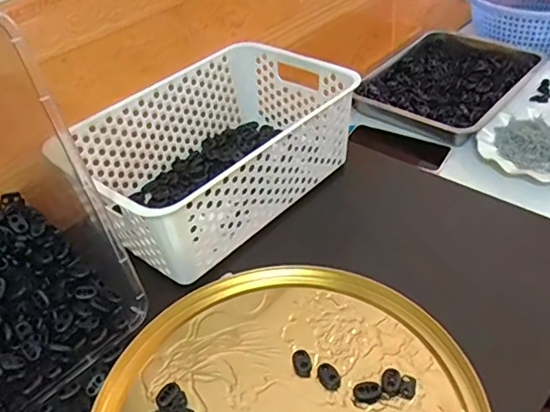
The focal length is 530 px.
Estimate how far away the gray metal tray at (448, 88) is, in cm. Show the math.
Edges: (353, 105), (543, 59)
Actual size ~ 34.4 cm
Size in the image = sqrt((543 - 353)**2 + (105 - 59)**2) = 195 px
Depth = focal length * actual size / size in the image = 530 * 34.4 / 195 = 93.5 cm
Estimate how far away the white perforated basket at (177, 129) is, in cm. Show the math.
Edges: (104, 208), (360, 81)
Actual size ~ 32.4 cm
Size in the image = sqrt((360 - 104)**2 + (208 - 81)**2) = 286 px
Depth = focal length * actual size / size in the image = 530 * 32.4 / 286 = 60.0 cm
